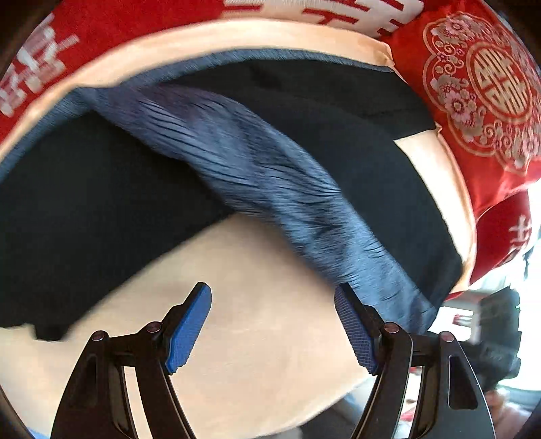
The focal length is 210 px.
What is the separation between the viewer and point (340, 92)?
0.634 ft

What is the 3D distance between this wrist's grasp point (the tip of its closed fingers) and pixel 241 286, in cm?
3.4

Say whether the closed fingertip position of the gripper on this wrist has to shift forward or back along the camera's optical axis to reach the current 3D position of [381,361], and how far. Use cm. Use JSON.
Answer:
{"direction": "back", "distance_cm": 7.3}

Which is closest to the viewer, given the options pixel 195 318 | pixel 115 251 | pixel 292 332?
pixel 195 318

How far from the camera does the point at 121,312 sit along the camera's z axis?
0.418ft

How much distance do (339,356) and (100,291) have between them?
0.228m

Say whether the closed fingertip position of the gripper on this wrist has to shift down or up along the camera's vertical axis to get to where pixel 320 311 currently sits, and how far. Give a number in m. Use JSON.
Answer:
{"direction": "down", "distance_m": 0.037}

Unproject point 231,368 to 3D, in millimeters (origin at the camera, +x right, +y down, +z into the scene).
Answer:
(-35, 118, 147)

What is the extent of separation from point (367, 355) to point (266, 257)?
0.356 feet

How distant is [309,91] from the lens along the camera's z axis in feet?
0.591

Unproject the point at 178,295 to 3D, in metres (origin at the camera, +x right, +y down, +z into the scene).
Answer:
(-0.071, 0.049, 0.140)

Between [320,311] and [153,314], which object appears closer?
[153,314]

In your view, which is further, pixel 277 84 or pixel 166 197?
pixel 277 84

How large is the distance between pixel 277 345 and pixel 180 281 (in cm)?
9.5

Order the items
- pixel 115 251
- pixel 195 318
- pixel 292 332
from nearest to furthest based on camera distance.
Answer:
pixel 195 318 < pixel 115 251 < pixel 292 332

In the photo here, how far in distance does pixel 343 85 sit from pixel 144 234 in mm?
260

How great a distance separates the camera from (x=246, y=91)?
15.9 centimetres

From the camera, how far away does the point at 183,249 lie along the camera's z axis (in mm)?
140

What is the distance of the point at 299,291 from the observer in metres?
0.167

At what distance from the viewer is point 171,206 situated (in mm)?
135

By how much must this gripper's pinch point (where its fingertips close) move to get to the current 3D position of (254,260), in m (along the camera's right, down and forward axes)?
(-0.013, -0.011, 0.028)

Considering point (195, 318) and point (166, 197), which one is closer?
point (195, 318)

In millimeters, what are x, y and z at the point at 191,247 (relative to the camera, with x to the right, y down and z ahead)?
(-58, 13, 143)

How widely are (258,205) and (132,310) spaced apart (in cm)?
13.1

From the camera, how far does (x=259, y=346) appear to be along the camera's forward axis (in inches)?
6.08

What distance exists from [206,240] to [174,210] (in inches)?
1.26

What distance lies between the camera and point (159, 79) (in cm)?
14.3
